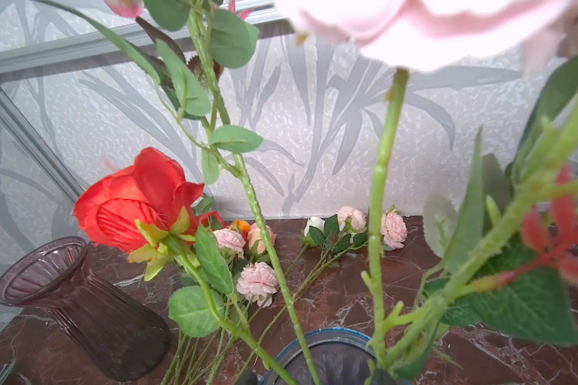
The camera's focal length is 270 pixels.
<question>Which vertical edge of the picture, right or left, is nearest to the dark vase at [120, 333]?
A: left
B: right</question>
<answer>A</answer>
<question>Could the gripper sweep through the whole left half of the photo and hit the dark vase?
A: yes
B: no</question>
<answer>A</answer>
